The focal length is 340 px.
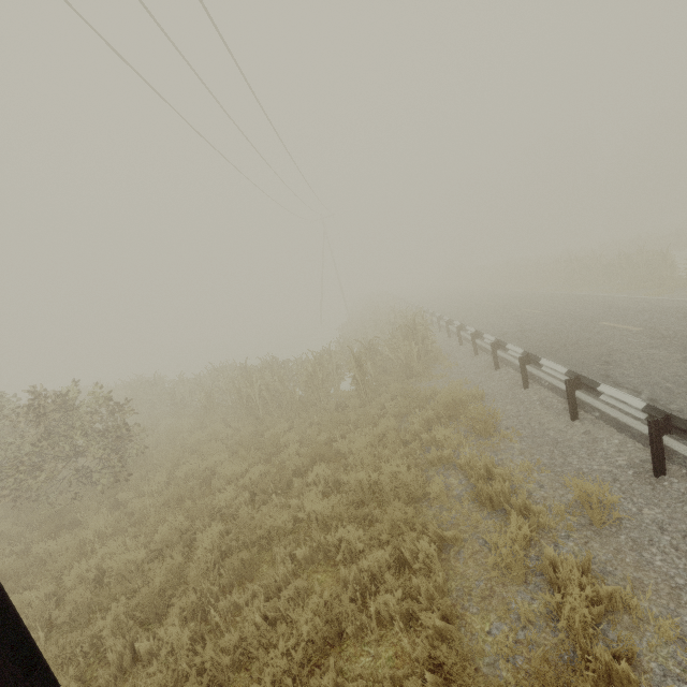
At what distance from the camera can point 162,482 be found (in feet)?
27.1

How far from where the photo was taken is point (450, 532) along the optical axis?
4.61m

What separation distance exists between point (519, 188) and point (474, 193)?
7.64 meters

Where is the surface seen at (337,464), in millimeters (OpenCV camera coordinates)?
(-137, 2793, 7945)

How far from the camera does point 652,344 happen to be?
29.3ft

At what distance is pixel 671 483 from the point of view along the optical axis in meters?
4.68

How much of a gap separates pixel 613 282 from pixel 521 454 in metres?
20.2

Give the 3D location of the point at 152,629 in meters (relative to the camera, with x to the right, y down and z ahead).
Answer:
(-2.64, 3.97, 4.77)

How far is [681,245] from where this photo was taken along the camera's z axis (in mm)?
27328

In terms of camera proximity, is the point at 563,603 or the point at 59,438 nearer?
the point at 563,603

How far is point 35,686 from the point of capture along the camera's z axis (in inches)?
78.7

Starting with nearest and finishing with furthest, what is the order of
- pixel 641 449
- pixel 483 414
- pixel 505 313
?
1. pixel 641 449
2. pixel 483 414
3. pixel 505 313

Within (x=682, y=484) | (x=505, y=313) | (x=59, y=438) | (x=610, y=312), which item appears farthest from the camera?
(x=505, y=313)

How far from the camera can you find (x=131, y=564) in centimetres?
554

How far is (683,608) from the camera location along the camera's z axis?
3.25 m

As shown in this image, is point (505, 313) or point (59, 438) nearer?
point (59, 438)

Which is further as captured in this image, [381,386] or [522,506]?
[381,386]

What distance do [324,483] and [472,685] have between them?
417 cm

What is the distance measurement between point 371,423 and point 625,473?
5.24m

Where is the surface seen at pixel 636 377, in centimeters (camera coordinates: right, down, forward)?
(637, 74, 748)

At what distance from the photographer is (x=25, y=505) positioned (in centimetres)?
867
